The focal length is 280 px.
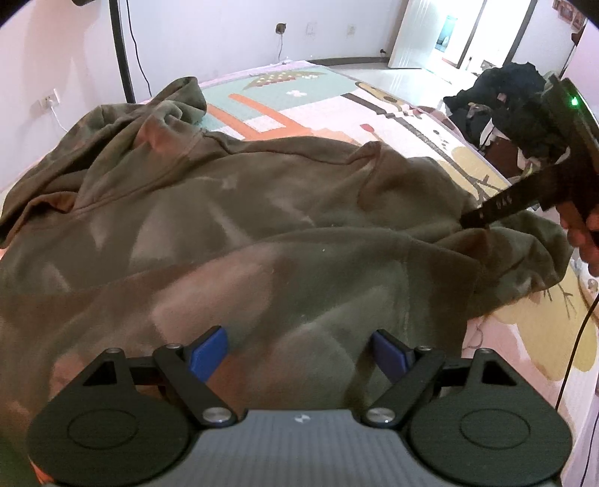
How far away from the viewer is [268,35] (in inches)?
47.16

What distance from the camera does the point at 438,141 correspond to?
39.5 centimetres

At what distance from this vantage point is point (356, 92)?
466 mm

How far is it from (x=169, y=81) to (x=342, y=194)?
4.464ft

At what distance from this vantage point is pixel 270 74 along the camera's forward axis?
0.492 metres

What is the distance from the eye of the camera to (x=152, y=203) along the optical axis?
224 mm

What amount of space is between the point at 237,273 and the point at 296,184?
0.128m

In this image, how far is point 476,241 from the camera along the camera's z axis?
19.7 cm

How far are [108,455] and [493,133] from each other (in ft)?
5.051

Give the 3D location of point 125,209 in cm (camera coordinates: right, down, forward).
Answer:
(-15.9, -4.9, 21.7)

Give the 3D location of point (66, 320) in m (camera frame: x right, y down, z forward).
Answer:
(-0.169, 0.041, 0.146)

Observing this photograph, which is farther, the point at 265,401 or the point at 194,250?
the point at 194,250

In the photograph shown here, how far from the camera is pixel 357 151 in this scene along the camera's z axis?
27.2 centimetres

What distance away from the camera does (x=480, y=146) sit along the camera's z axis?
1168mm

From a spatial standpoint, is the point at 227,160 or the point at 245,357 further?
the point at 227,160

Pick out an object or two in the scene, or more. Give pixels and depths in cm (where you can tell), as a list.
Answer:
- cable [578,338]
- patterned play mat [300,100]: 41.0 cm
- olive-green hoodie [232,224]: 22.9 cm
- black stand pole [121,53]: 64.3 cm

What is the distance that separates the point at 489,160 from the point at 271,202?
1.375 meters
